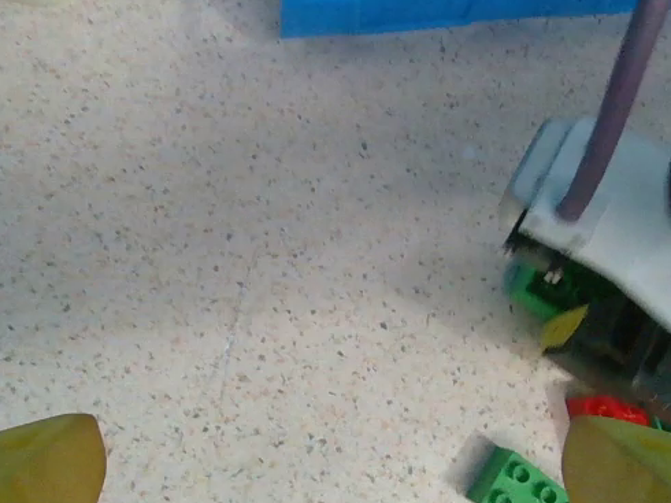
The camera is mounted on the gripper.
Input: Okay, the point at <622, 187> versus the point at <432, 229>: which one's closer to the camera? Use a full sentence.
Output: Out of the point at <622, 187> and the point at <432, 229>, closest to the camera is the point at <622, 187>.
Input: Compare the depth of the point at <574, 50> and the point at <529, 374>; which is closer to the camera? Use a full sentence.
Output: Depth-wise, of the point at <574, 50> and the point at <529, 374>, the nearer is the point at <529, 374>.
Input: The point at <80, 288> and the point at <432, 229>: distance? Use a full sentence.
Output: The point at <432, 229> lies at a distance from the point at <80, 288> of about 19.4 cm.
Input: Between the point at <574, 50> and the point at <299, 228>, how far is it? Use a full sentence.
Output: The distance of the point at <299, 228> from the point at <574, 50> is about 21.7 cm.
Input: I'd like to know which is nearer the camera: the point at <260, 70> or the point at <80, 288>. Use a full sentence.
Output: Of the point at <260, 70> and the point at <80, 288>, nearest the camera position is the point at <80, 288>.
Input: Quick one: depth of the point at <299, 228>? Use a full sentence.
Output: In camera coordinates, the point at <299, 228> has a depth of 29.7 cm.
